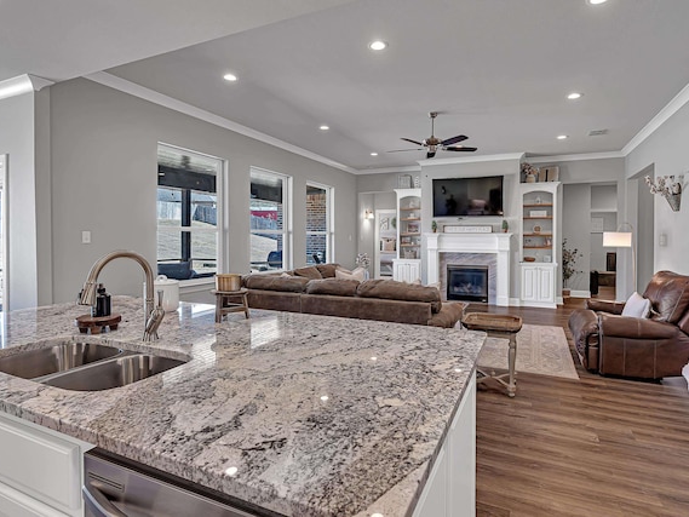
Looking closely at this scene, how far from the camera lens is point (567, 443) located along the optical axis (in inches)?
95.0

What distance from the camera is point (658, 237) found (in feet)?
17.1

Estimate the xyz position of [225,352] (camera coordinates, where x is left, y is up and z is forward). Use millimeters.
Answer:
(410, -328, 1407)

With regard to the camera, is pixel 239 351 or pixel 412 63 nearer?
pixel 239 351

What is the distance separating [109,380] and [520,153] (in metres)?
7.54

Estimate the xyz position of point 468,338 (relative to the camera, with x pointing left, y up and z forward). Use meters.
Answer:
(-0.51, -0.33, 1.62)

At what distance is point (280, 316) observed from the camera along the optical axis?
2.07 m

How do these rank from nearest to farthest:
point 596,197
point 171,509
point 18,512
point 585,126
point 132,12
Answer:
1. point 171,509
2. point 18,512
3. point 132,12
4. point 585,126
5. point 596,197

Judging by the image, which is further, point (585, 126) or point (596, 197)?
point (596, 197)

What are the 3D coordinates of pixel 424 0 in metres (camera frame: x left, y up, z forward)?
(-0.54, 1.74, 2.68)

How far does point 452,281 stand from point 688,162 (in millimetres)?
4386

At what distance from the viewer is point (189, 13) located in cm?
248

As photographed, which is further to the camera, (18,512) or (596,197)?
(596,197)

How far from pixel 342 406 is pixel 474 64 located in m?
3.67

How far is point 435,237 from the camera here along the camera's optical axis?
26.4 ft

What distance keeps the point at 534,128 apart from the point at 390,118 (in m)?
2.20

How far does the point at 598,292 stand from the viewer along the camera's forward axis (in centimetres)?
895

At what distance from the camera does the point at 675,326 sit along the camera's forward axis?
11.1 ft

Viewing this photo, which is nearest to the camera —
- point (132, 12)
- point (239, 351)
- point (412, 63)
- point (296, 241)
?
point (239, 351)

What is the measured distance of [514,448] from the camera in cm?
236

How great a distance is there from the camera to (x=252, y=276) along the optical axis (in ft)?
13.5

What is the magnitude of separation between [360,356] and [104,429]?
0.75 m

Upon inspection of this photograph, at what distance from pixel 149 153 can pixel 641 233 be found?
7853 mm
